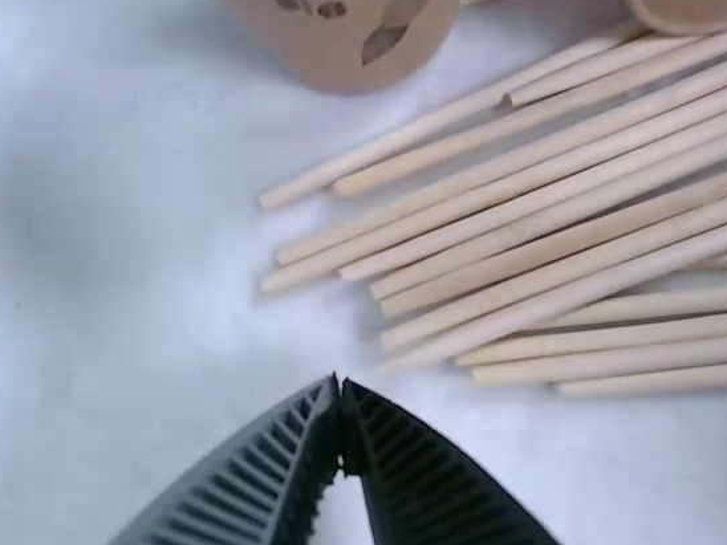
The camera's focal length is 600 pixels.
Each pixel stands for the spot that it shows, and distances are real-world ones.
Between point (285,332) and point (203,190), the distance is 1.7 inches.
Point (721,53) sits 5.6 inches from the camera.
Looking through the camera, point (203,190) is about 6.1 inches away.
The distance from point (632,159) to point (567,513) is 3.2 inches.
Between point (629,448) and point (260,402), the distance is 3.4 inches.
